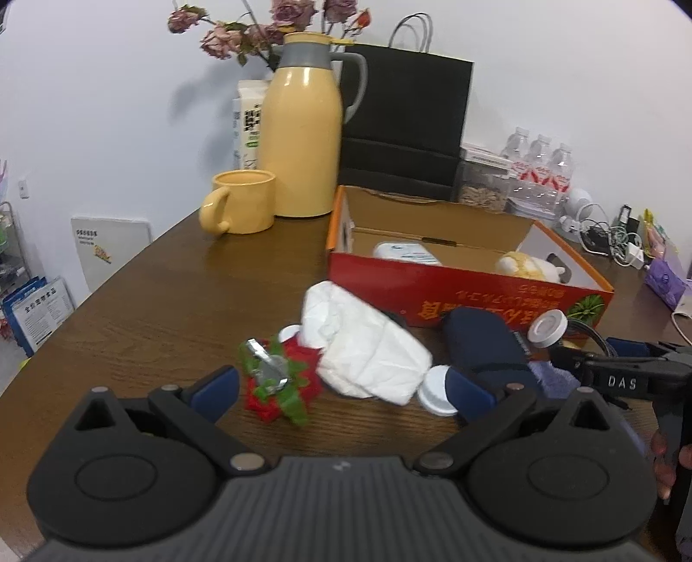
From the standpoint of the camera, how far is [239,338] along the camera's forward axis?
0.27 m

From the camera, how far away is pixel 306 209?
0.52 metres

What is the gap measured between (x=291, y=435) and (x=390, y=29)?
2.522ft

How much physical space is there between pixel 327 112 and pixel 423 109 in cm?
21.2

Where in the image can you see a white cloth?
[359, 342]

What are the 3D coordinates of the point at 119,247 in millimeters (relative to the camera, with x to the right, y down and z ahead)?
(-768, -138, 911)

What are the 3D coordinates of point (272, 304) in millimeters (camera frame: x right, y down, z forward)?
(-71, 17, 320)

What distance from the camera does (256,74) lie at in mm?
628

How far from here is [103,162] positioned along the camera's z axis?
765 millimetres

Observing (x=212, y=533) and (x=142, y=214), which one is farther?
(x=142, y=214)

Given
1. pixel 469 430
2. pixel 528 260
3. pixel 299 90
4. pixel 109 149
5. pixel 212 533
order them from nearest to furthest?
pixel 212 533
pixel 469 430
pixel 528 260
pixel 299 90
pixel 109 149

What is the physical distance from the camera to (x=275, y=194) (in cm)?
50.2

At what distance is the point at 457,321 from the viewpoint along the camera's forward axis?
249 millimetres

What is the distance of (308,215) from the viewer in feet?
1.72

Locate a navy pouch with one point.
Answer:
[480,342]

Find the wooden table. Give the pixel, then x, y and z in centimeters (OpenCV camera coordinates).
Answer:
[182,303], at (-16.6, 1.6, 30.4)

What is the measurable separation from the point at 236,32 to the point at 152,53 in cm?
42.2

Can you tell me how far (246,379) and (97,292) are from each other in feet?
0.77

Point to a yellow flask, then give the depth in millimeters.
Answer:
[301, 143], 463 millimeters

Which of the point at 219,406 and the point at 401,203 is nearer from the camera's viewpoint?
the point at 219,406

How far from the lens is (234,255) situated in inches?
15.72

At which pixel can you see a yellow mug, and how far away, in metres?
(242,203), 0.431 metres

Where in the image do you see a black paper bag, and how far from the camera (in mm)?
(402, 121), 562 mm
